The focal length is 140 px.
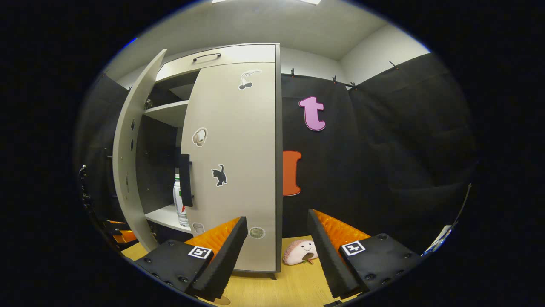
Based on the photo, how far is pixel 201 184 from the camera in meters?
0.28

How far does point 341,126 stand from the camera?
2.907 ft

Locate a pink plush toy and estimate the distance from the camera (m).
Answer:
[300, 252], 0.384 m

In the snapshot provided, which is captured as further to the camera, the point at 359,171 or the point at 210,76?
the point at 359,171

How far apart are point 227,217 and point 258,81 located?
0.42 meters

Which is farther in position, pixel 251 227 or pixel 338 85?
pixel 338 85

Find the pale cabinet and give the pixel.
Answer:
[238,51]

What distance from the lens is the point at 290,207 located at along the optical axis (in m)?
0.83

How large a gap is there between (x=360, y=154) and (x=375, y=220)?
57.5 cm

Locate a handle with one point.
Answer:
(207, 56)

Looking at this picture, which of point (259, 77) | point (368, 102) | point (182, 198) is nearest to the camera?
point (182, 198)

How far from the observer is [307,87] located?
3.037ft

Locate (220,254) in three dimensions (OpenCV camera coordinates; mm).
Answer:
(-36, 76, 66)

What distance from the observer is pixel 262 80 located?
33.7cm

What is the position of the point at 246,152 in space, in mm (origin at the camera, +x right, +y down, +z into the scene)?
(-60, -11, 307)

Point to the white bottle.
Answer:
[179,200]

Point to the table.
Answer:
(281,289)

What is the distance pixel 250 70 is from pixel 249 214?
0.46 meters

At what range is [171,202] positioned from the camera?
505 millimetres

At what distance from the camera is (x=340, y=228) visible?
92 mm

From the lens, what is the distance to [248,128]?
1.032ft

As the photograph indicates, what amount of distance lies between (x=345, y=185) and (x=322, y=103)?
0.70 m
